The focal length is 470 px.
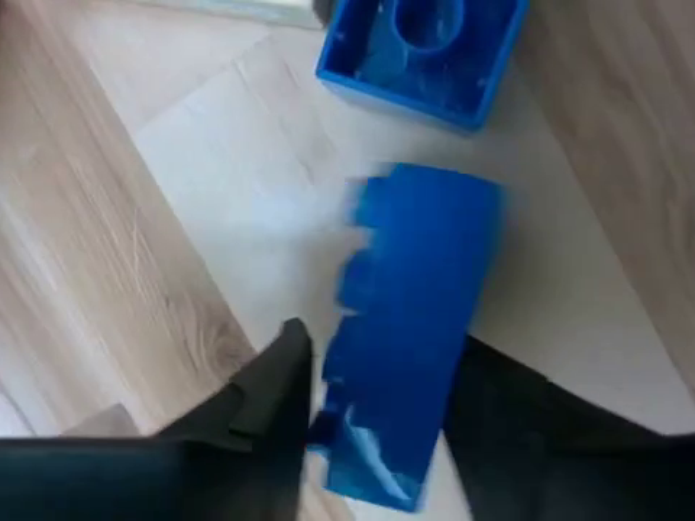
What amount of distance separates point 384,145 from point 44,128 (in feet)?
0.29

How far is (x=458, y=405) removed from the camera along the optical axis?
88mm

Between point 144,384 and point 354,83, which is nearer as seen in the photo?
point 354,83

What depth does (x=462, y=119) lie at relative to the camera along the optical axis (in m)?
0.08

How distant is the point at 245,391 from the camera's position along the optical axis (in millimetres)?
70

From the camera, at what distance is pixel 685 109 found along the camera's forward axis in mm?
99

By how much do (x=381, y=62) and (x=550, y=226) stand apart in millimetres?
52

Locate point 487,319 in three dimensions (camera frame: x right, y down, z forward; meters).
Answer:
(0.033, 0.014, 0.111)

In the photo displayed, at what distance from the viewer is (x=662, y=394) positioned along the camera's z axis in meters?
0.11

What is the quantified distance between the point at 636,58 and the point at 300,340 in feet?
0.29

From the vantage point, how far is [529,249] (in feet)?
0.35

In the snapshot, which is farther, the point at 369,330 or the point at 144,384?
the point at 144,384

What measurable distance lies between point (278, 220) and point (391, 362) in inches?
1.95

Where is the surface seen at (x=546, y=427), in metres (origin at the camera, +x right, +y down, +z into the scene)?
(0.026, 0.022, 0.061)

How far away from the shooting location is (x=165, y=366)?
124 millimetres

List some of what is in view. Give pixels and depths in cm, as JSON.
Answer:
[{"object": "blue blocks", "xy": [416, 326], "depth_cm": 7.9}]

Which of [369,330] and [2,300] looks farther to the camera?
[2,300]

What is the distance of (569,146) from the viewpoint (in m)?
0.10
